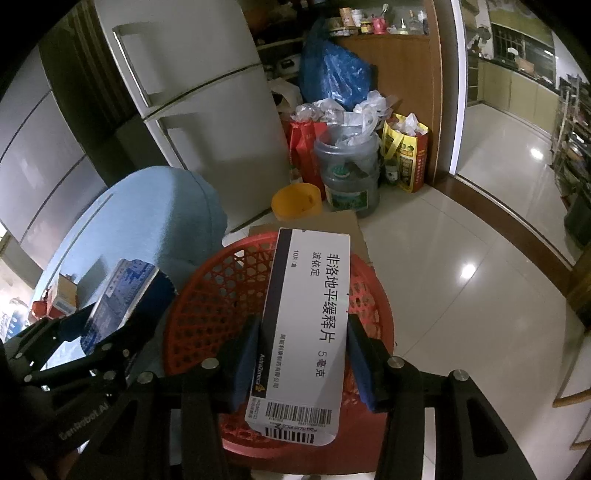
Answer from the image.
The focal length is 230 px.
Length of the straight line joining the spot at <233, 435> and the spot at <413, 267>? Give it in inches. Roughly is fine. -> Approx. 34 inches
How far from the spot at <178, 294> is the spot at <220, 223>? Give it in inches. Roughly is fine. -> Approx. 6 inches
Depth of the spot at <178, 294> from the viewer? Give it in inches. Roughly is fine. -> Approx. 10 inches
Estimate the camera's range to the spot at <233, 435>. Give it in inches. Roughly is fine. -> Approx. 6 inches
